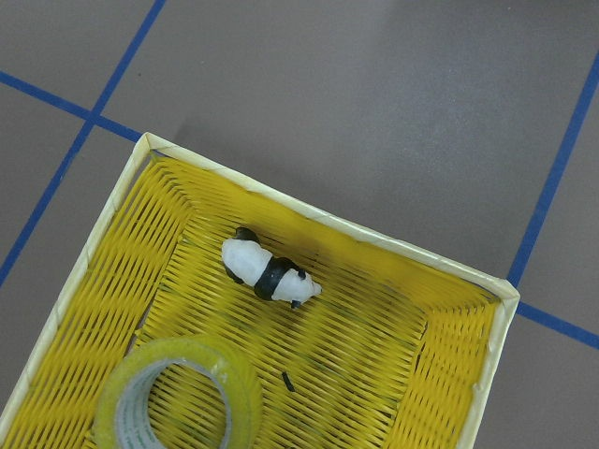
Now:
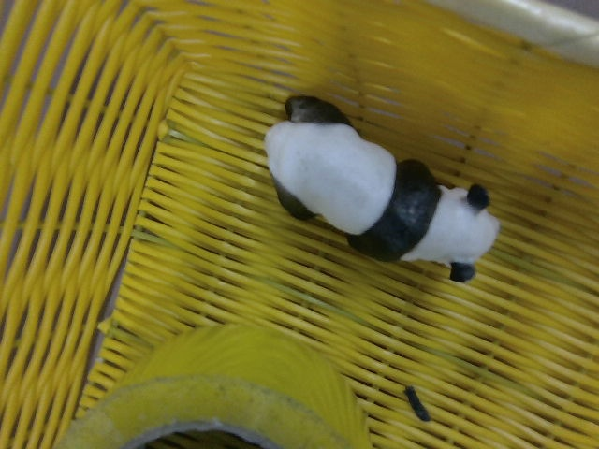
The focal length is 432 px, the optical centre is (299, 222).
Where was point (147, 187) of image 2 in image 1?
[169, 264]
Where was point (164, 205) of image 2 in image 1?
[175, 273]
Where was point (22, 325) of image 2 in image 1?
[104, 322]
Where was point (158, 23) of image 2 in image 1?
[183, 195]
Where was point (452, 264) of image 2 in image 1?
[292, 301]
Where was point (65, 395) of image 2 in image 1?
[113, 365]
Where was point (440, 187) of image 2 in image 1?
[290, 268]
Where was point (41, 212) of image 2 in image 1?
[122, 270]
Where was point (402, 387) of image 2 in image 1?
[281, 372]
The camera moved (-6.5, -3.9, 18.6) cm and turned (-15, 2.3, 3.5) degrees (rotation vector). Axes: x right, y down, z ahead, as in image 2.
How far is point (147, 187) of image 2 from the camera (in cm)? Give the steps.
Match in image 1: (169, 264)
Lens distortion: small
Without the rotation = (169, 264) rotated by (15, -2.3, -3.5) degrees = (148, 159)
Disparity in y = 159 − 187 = -28 px
Pixels from centre = 159 − 222 = -63 px
Depth = (focal length × move down − pixels from centre × move ahead) / disparity = (432 × (-3.9) − (-63) × 18.6) / (-28) = (-1684.8 − (-1171.8)) / (-28) = -513 / (-28) = 18.3 cm
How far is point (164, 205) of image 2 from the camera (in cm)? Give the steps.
Match in image 1: (175, 273)
Lens distortion: small
Without the rotation = (175, 273) rotated by (15, -2.3, -3.5) degrees = (156, 167)
Disparity in y = 167 − 205 = -38 px
Pixels from centre = 167 − 222 = -55 px
Depth = (focal length × move down − pixels from centre × move ahead) / disparity = (432 × (-3.9) − (-55) × 18.6) / (-38) = (-1684.8 − (-1023)) / (-38) = -661.8 / (-38) = 17.4 cm
